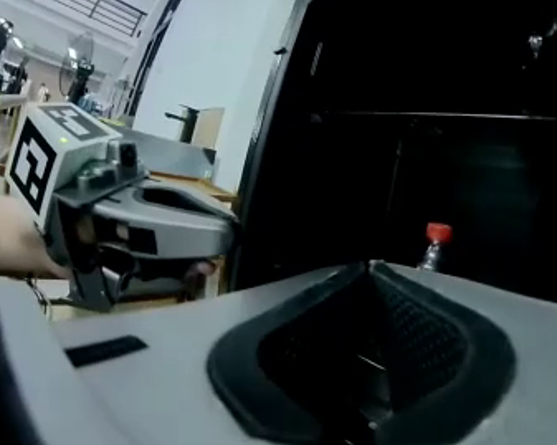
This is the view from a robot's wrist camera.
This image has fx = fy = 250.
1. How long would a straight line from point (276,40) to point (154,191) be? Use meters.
~1.190 m
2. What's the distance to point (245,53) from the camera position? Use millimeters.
~1075 mm
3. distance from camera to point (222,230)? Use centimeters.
~20.0 cm
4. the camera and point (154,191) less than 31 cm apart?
yes
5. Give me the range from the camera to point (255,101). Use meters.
~1.109 m
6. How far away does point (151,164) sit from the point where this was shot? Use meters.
~0.955 m
